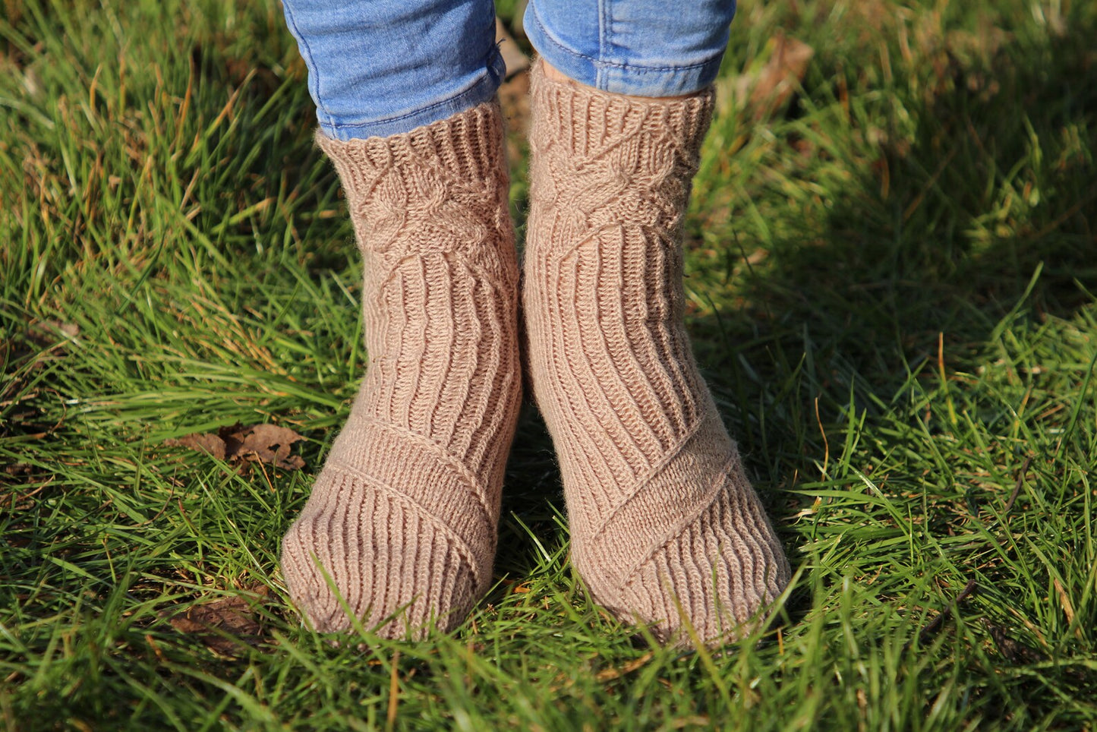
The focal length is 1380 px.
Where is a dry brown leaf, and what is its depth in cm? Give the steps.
Pixel: (247, 445)
Endpoints: (165, 440), (303, 459)
Apparent size = √((303 - 165)² + (459 - 440)²) = 139 px
Actual size ≈ 6.8 cm
Depth = focal length · actual size / apparent size = 1380 · 6.8 / 139 = 67.5 cm
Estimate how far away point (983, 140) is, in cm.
90.1
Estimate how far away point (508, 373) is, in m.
0.618
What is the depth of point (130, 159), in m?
0.792
